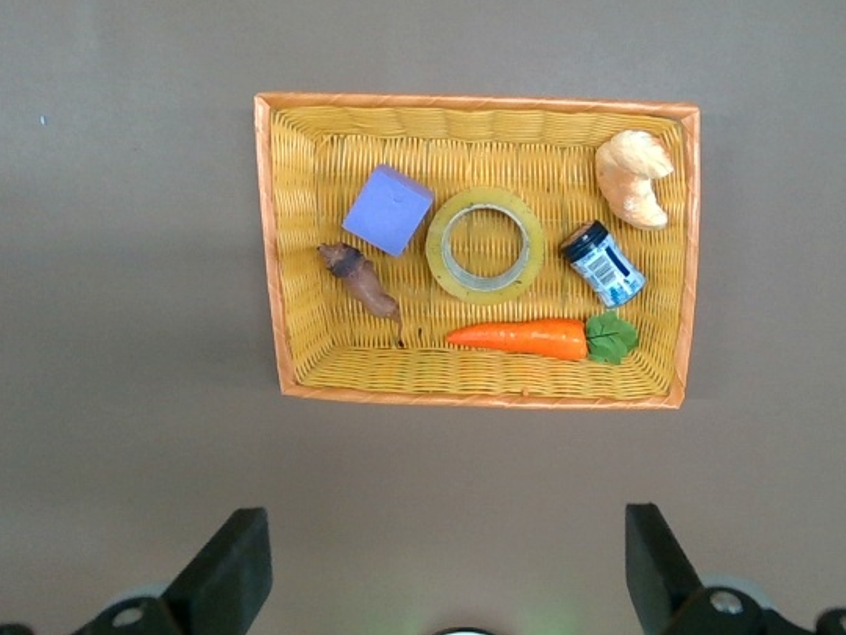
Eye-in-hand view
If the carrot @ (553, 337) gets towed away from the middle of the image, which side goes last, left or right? left
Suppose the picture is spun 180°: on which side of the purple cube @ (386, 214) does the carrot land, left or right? left
